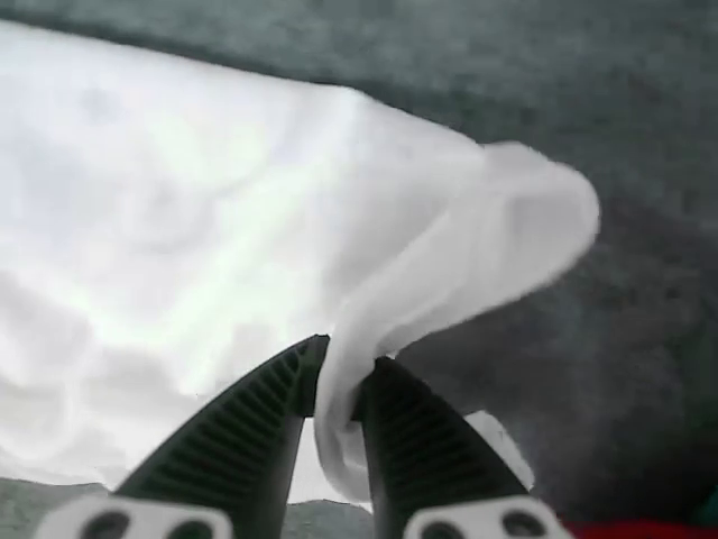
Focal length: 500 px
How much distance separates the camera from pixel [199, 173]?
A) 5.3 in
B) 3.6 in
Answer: A
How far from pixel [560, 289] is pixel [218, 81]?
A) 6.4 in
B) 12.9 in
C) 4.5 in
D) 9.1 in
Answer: C
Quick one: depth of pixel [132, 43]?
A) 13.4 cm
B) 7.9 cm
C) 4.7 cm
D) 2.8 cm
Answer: A
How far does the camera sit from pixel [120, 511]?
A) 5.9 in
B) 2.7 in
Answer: B
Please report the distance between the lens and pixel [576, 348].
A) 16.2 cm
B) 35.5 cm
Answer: A
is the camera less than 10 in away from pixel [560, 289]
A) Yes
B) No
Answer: A
